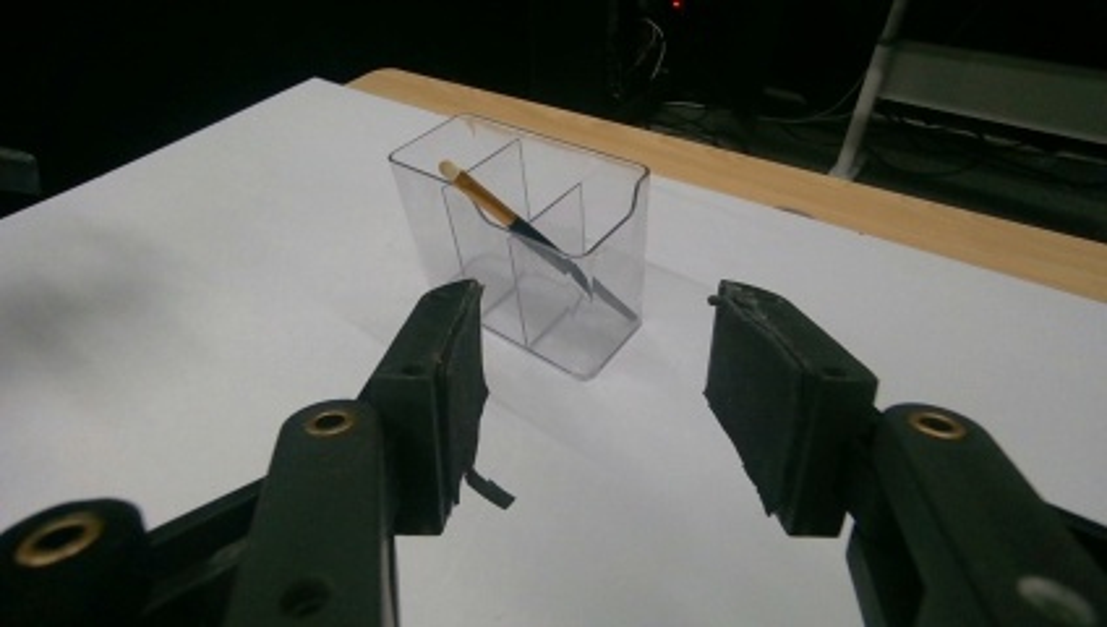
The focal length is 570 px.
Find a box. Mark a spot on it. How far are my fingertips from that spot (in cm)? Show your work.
Where the fingertips would meet: at (596, 357), depth ≈ 11.2 cm
Box: at (562, 283), depth ≈ 26.4 cm
Ahead = object depth - fingertip depth = 26.4 - 11.2 = 15.2 cm
Right of the fingertips ≈ -0.4 cm
Down from the fingertips ≈ -2.3 cm
Straight-line distance = sqrt(ahead^2 + right^2 + down^2) = sqrt(15.2^2 + (-0.4)^2 + (-2.3)^2) = 15.4 cm
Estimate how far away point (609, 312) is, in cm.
28.8
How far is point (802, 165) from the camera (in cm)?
168.9
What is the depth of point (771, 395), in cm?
8.3
